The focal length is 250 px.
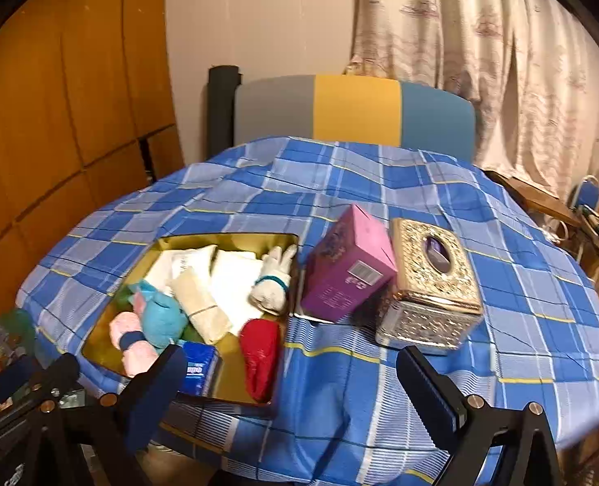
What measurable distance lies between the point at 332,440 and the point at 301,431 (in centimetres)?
3.4

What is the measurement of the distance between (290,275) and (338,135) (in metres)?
0.848

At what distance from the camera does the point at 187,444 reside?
7.63 inches

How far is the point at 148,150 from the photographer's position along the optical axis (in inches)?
42.92

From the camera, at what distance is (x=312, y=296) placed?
29.6cm

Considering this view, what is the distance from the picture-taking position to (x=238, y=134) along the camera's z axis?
1091mm

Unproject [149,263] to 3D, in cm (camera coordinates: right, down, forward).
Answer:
(-27.2, 3.1, 39.6)

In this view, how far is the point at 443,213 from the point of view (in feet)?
1.905

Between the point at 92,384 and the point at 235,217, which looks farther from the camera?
the point at 235,217

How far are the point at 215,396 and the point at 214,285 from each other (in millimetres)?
158

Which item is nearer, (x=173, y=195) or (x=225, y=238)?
(x=225, y=238)

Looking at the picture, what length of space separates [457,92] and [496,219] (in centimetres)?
81.4

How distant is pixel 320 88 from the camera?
37.34 inches

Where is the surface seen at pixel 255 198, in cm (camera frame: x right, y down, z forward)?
(-11.3, -11.7, 63.6)

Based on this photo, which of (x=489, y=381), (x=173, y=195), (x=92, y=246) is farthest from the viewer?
(x=173, y=195)

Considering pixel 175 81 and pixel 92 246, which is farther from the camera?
pixel 175 81

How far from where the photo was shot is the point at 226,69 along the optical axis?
1.027 meters

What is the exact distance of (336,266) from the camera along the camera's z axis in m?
0.265

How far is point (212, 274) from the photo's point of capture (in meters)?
0.357

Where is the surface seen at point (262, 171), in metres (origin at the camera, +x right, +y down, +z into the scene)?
(-0.112, -0.219, 0.743)

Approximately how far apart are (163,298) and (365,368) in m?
0.254

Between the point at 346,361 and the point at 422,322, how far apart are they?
0.319ft

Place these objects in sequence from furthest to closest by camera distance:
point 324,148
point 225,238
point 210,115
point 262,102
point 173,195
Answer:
point 210,115, point 262,102, point 324,148, point 173,195, point 225,238
